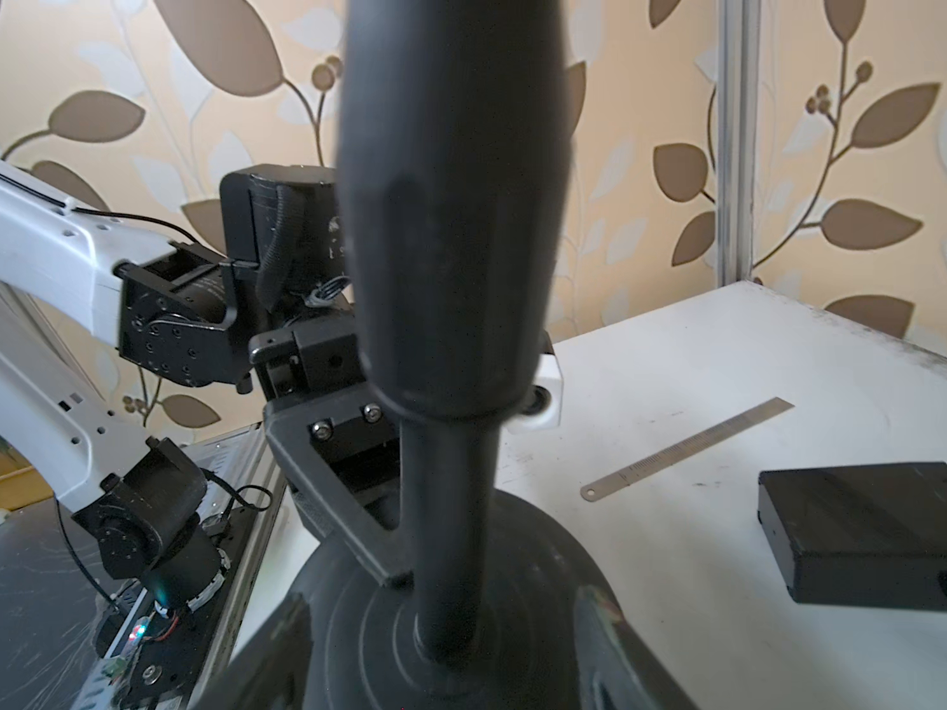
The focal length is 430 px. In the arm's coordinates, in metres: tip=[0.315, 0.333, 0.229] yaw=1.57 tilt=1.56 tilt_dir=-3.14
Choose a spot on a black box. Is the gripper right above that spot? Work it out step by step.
Black box: at (885, 533)
Going straight down, the gripper lands at: (471, 698)
Offset right in the picture ≈ 0.222 m
Offset up in the picture ≈ 0.123 m
Picture right, in the arm's axes = (cos(yaw), sin(yaw)) = (cos(1.57), sin(1.57)) = (0.001, 1.000)
Picture up, in the arm's axes = (-sin(yaw), cos(yaw)) = (-1.000, 0.001)
Move = offset right × picture right + offset up × picture up = 0.222 × (0.001, 1.000) + 0.123 × (-1.000, 0.001) = (-0.123, 0.222) m
New position = tip + move = (0.315, 0.333) + (-0.123, 0.222) = (0.192, 0.555) m
Length of the move = √((-0.123)² + 0.222²) = 0.254 m
Lined up (within 0.02 m)? 0.254 ≥ 0.02, so no
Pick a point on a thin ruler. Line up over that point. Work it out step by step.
Thin ruler: at (703, 440)
Going straight down, the gripper lands at: (471, 698)
Offset right in the picture ≈ 0.199 m
Offset up in the picture ≈ 0.273 m
Picture right, in the arm's axes = (cos(yaw), sin(yaw)) = (cos(1.57), sin(1.57)) = (0.001, 1.000)
Picture up, in the arm's axes = (-sin(yaw), cos(yaw)) = (-1.000, 0.001)
Move = offset right × picture right + offset up × picture up = 0.199 × (0.001, 1.000) + 0.273 × (-1.000, 0.001) = (-0.273, 0.199) m
New position = tip + move = (0.315, 0.333) + (-0.273, 0.199) = (0.042, 0.532) m
Length of the move = √((-0.273)² + 0.199²) = 0.338 m
Lined up before the move (within 0.02 m)? 0.338 ≥ 0.02, so no
